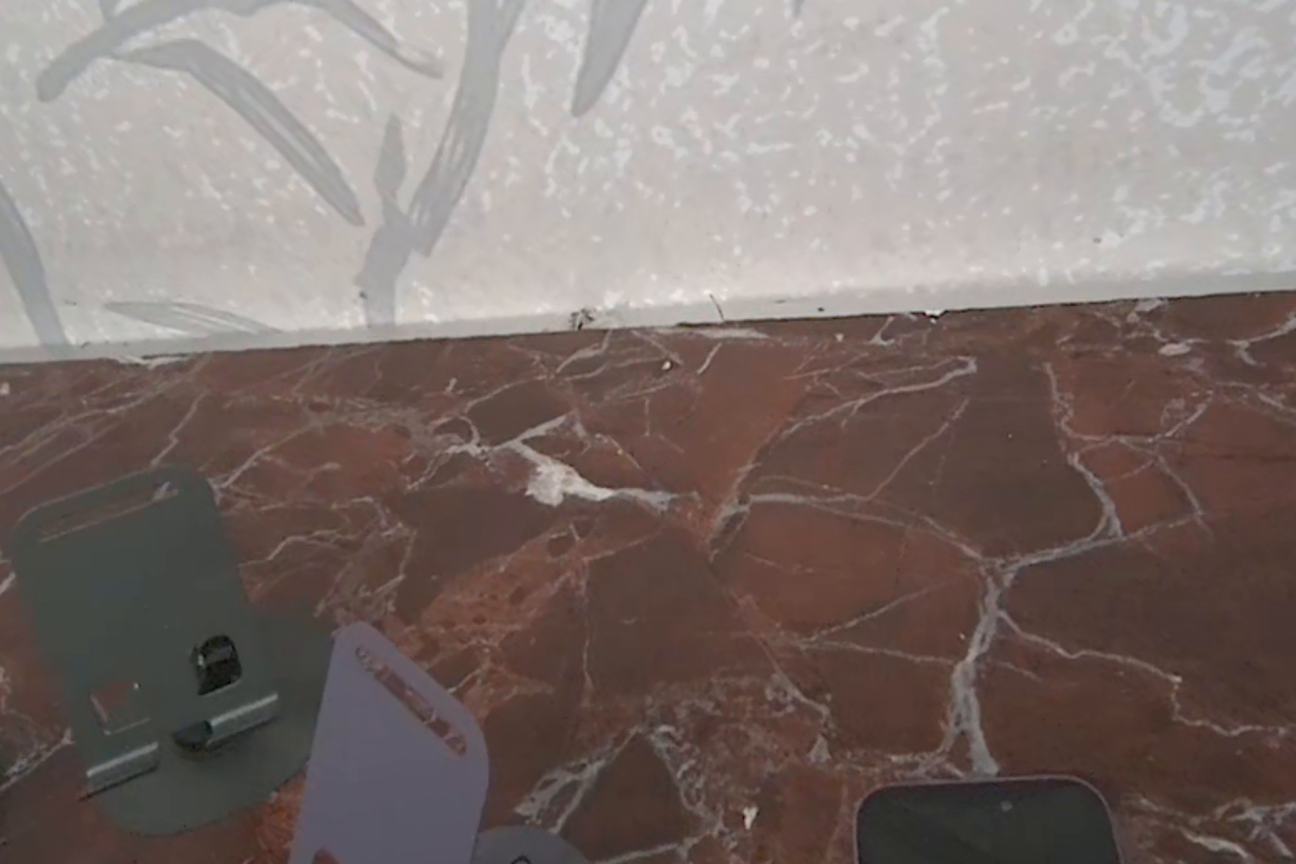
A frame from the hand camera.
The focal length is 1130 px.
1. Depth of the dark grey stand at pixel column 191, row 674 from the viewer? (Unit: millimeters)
350 mm
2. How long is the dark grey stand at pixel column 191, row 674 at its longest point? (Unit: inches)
4 in
